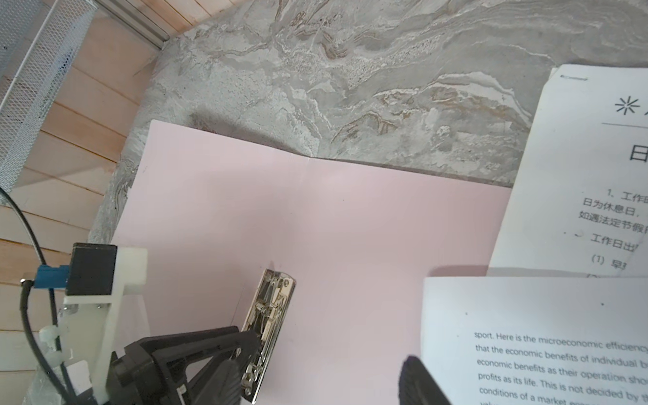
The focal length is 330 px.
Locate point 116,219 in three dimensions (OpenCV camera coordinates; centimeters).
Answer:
(-33.9, 2.5, 52.5)

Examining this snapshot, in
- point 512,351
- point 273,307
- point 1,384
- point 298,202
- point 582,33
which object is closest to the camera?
point 512,351

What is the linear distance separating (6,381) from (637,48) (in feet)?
2.981

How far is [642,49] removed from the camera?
193 mm

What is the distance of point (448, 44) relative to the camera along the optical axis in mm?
268

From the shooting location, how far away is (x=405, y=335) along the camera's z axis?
0.216 meters

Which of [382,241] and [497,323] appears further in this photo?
[382,241]

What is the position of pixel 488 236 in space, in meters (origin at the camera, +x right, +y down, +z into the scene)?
(0.101, 0.020, 0.207)

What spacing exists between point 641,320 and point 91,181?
78.5cm

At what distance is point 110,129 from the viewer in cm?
65.5

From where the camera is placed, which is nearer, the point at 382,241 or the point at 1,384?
the point at 382,241

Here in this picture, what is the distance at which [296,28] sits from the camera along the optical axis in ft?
1.306

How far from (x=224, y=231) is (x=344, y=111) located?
175mm

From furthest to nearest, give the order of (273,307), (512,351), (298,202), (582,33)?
(298,202) > (273,307) > (582,33) > (512,351)

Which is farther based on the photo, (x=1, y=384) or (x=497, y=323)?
(x=1, y=384)

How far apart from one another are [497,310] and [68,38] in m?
0.657

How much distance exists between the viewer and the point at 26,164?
0.557 metres

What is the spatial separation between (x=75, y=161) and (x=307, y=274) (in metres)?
0.592

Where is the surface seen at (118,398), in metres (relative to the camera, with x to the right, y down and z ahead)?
(-0.115, 0.102, 0.182)

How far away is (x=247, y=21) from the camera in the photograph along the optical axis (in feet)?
1.562

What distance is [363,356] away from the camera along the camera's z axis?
227 mm

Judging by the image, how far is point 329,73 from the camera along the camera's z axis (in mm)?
340

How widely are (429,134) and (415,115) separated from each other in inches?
0.87
